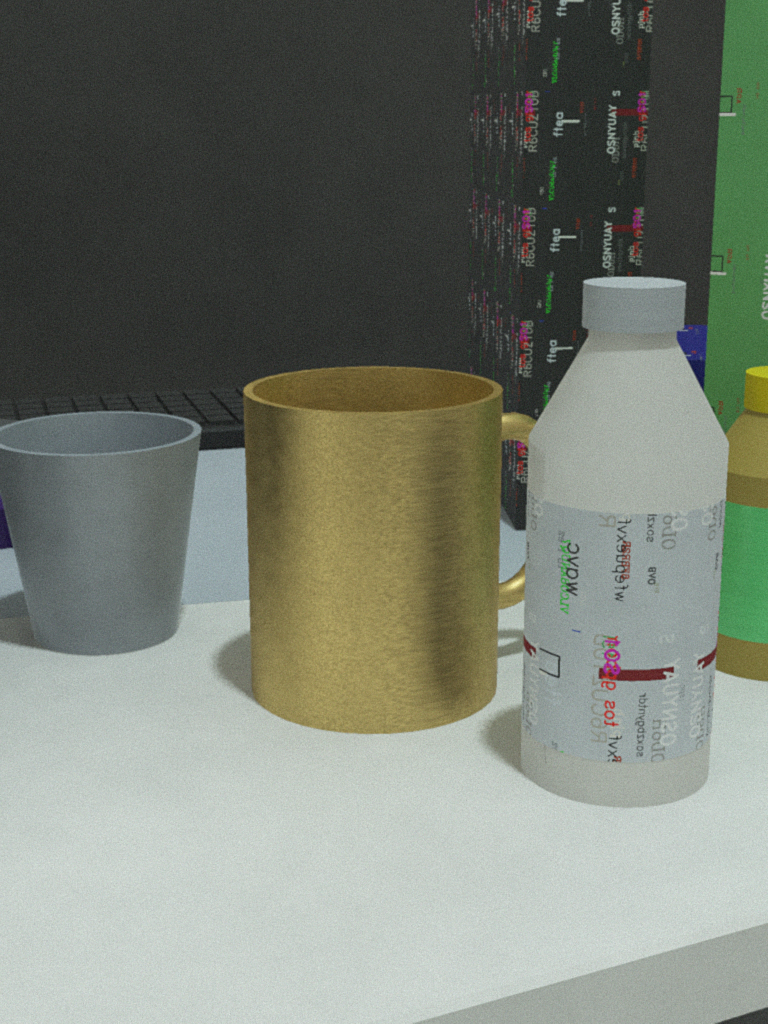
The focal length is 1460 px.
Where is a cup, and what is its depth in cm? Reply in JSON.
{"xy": [100, 525], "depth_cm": 54.7}
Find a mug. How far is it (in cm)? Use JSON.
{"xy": [376, 545], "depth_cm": 47.9}
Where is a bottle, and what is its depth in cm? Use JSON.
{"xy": [623, 560], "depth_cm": 42.3}
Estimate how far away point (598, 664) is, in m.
0.433
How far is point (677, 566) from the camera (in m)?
0.426
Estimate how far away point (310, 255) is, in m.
1.330
